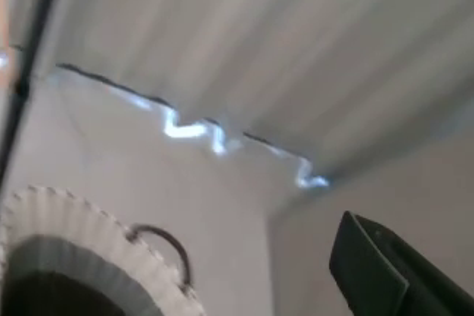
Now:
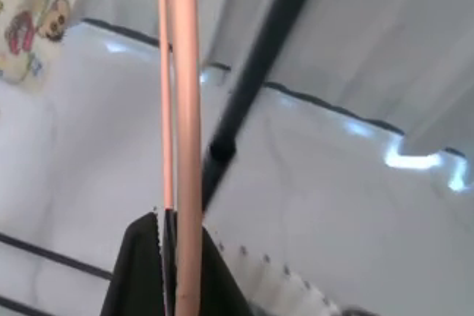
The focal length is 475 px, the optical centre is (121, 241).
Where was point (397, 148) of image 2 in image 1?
[171, 120]
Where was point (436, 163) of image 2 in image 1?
[202, 131]
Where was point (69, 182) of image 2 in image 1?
out of view
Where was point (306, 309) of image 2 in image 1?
[106, 234]
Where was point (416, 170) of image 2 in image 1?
[189, 138]
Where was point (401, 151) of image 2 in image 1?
[175, 123]
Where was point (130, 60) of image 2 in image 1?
out of view
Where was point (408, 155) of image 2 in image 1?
[181, 126]
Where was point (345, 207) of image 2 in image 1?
[137, 168]
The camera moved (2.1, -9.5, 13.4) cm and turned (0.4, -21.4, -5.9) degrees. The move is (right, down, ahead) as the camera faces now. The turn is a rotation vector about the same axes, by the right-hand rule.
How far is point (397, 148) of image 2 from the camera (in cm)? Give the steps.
Same point in image 1: (171, 120)
Lens distortion: small
Corrected for the turn = (171, 120) rotated by (-0.4, 21.4, 5.9) degrees = (381, 125)
Shift in y = 125 - 148 = -23 px
Pixels from centre = 125 - 241 = -116 px
Depth = (focal length * move down - pixels from centre * move ahead) / shift = (475 * (-9.5) - (-116) * 13.4) / (-23) = (-4512.5 - (-1554.4)) / (-23) = -2958.1 / (-23) = 128.6 cm
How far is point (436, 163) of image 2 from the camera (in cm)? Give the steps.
Same point in image 1: (202, 131)
Lens distortion: too large to triangulate
Depth: about 130.0 cm
